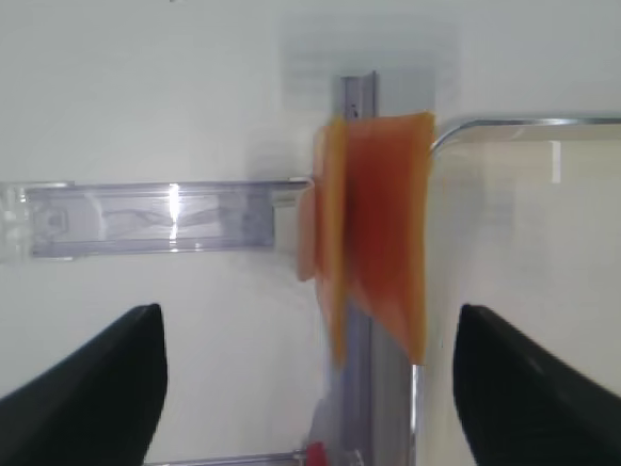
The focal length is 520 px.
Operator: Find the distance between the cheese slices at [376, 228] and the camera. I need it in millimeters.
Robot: 205 mm
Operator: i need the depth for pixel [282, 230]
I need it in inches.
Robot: 8.7 in
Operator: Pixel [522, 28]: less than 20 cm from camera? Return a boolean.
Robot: False
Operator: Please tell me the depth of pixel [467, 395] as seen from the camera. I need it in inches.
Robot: 4.5 in
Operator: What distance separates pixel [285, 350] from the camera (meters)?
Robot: 0.279 m
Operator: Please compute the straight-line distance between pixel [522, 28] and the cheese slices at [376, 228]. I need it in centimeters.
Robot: 13.2 cm
